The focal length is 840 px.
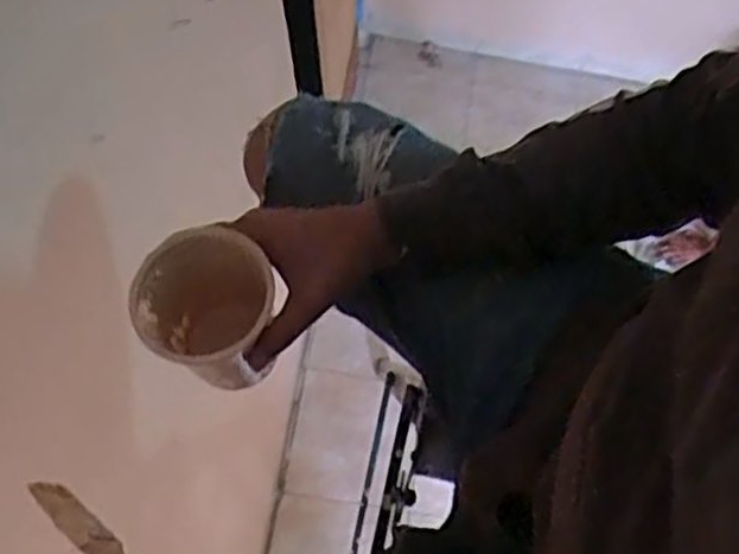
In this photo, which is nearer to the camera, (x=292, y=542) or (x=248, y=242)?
(x=248, y=242)

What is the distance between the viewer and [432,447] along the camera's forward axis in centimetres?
63.2

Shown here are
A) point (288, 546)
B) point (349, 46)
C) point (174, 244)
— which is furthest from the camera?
point (349, 46)

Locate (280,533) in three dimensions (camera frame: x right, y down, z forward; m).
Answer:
(-0.247, 0.711, 2.321)

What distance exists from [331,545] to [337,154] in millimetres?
1895

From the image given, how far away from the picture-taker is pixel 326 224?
1.825 ft

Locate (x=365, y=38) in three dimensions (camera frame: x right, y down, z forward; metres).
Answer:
(-0.011, -0.778, 2.741)

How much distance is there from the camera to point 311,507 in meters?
2.387

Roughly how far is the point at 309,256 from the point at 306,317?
4.0 centimetres

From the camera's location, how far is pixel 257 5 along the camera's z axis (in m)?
1.355

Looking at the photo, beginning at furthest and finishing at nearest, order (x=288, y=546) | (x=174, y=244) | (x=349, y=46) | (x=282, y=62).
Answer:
1. (x=349, y=46)
2. (x=288, y=546)
3. (x=282, y=62)
4. (x=174, y=244)

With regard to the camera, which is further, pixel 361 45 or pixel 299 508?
pixel 361 45

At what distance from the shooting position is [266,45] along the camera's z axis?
4.634 ft

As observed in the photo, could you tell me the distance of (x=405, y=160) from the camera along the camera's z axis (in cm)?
62.8

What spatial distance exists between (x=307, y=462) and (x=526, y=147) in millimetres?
1985

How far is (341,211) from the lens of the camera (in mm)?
561

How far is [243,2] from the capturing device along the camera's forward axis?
1.308 meters

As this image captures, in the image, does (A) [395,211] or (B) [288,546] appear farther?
(B) [288,546]

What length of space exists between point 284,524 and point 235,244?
1.943 meters

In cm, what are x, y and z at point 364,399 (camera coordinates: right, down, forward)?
(-1.4, 36.8, 252.1)

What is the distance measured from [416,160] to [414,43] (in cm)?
234.7

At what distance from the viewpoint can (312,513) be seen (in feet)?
7.793

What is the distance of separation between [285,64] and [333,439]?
51.12 inches
